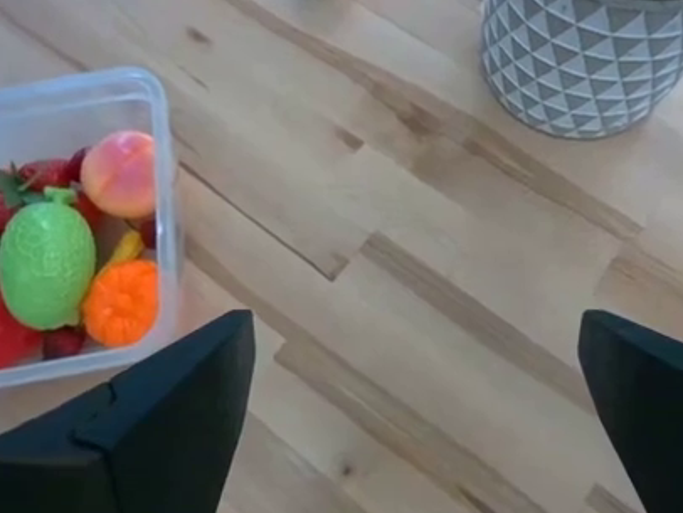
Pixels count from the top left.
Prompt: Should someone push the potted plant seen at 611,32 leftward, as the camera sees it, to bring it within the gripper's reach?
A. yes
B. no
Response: A

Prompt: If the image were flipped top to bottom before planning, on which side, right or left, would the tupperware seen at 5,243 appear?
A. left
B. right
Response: A

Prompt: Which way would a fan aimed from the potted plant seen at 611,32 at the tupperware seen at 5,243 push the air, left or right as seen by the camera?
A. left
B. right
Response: A

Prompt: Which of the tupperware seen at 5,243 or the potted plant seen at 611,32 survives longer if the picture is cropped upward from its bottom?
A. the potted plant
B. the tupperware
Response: A

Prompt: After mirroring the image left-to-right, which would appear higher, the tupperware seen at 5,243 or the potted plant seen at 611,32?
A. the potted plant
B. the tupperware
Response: A

